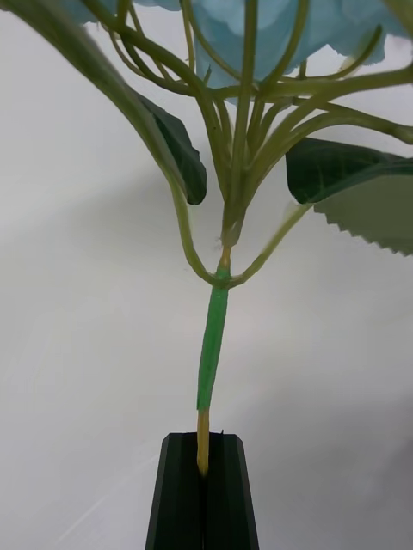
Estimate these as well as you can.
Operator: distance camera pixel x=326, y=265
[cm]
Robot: 20.7 cm or so.
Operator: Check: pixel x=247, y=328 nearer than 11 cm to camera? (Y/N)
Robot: N
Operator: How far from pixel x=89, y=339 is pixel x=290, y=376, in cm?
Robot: Roughly 12.1 cm in a straight line.
